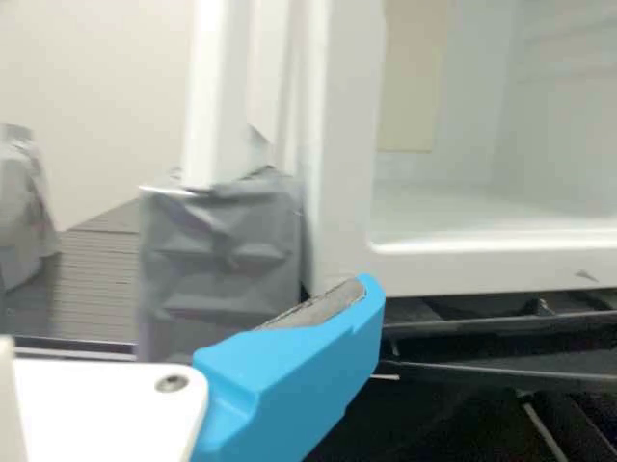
The distance from the camera to the spot at pixel 255,183 comes out to 23.6 centimetres.
The scene depth at the spot at pixel 127,241 is 52.5 centimetres.
The nearer to the camera, of the spot at pixel 196,112 and the spot at pixel 579,211, is the spot at pixel 196,112.
Of the spot at pixel 601,327 and the spot at pixel 342,154, the camera is closer to the spot at pixel 342,154.
From where the picture was taken, the spot at pixel 145,295 is about 24.6 centimetres away.
The 3D distance between the spot at pixel 579,211 and the spot at pixel 145,295 comes to 39.9 centimetres.
